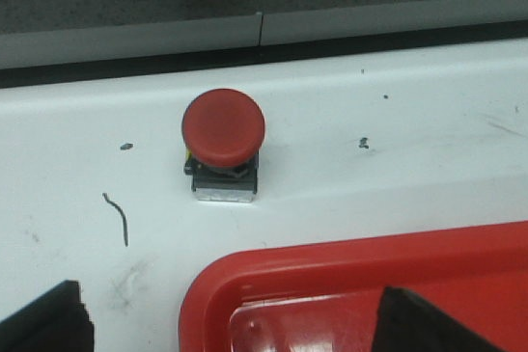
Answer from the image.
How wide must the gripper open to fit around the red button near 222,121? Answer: 4 centimetres
